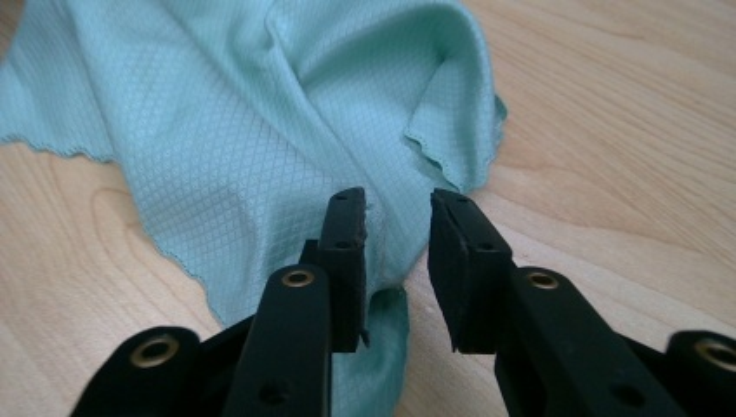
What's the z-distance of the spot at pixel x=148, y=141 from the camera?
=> around 12.2 centimeters
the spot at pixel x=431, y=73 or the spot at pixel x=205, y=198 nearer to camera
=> the spot at pixel x=205, y=198
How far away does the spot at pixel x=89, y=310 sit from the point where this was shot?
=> around 12.5 centimeters
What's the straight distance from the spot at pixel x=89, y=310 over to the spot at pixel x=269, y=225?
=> around 7.1 centimeters
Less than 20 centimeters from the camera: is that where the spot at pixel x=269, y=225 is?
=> yes
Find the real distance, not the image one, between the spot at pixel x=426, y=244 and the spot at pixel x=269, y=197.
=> around 5.2 centimeters
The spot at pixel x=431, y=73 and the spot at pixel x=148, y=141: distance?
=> around 11.0 centimeters
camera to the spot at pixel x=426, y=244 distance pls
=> around 12.4 centimeters
